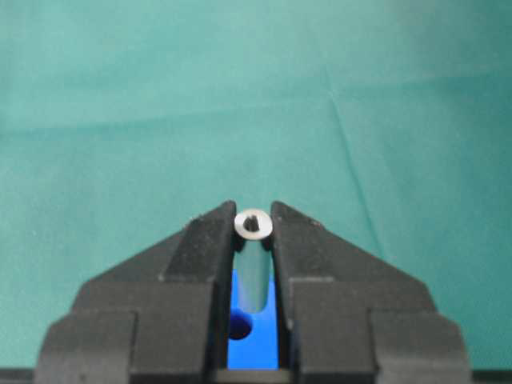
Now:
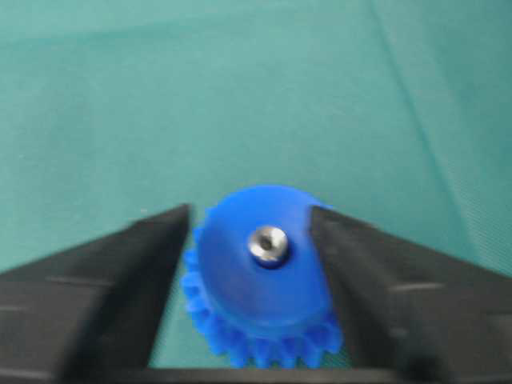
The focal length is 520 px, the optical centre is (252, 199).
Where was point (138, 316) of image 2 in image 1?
on the gripper
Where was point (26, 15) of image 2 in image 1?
[43, 108]
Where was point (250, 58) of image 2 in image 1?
[229, 151]
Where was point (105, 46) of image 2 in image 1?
[108, 137]
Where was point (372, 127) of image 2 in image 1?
[328, 214]
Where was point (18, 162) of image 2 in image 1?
[33, 238]
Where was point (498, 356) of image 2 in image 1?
on the gripper
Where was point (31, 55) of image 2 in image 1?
[46, 144]
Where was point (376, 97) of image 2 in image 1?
[332, 187]
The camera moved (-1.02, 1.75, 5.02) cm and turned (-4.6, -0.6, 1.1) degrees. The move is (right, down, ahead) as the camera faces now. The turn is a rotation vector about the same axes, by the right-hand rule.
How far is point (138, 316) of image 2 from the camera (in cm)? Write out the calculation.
Same point in image 1: it moves with the camera, so can't triangulate
Depth ~ 12.2 cm
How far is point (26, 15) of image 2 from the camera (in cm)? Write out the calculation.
Same point in image 1: (43, 108)
Lens distortion: small
Without the rotation = (43, 108) rotated by (4.6, 0.6, -1.1) degrees = (44, 69)
Parallax in y = 69 - 15 = 54 px
Pixels from centre = 69 - 199 = -130 px
Depth = (focal length * move down - pixels from centre * move ahead) / parallax = (520 * 1.75 - (-130) * 5.02) / 54 = (910 - (-652.6)) / 54 = 1562.6 / 54 = 28.9 cm
